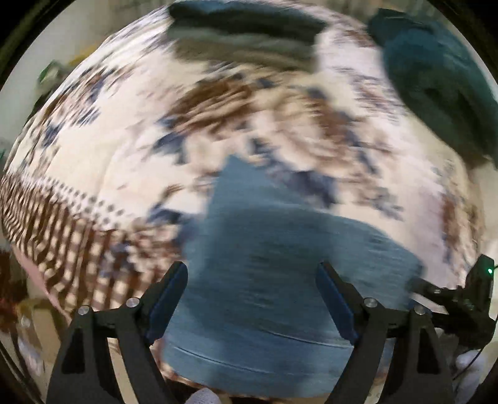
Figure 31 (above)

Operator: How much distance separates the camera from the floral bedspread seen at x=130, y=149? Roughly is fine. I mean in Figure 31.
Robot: I'd say 23 cm.
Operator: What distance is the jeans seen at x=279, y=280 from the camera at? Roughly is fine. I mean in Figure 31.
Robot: 19 cm.
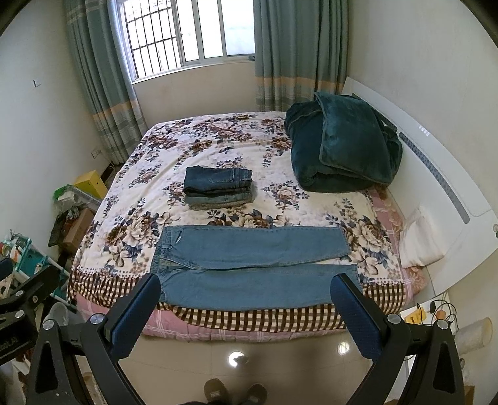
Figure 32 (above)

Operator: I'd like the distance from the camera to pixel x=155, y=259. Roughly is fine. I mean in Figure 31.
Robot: The depth is 19 cm.
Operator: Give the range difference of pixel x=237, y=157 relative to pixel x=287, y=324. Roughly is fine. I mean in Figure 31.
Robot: 7 cm more distance.
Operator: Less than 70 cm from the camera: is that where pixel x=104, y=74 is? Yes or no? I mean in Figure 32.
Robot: no
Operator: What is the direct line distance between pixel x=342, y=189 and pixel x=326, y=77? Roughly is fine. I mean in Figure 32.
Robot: I'd say 127 cm.
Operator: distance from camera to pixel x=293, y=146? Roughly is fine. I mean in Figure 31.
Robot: I'd estimate 25 cm.
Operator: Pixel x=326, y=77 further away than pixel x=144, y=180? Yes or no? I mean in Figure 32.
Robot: yes
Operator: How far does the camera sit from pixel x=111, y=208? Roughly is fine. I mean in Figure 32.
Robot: 101 cm or so.
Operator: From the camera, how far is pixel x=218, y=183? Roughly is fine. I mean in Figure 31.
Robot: Its depth is about 22 cm.
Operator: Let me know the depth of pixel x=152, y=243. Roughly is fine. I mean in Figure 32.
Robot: It's roughly 83 cm from the lens.
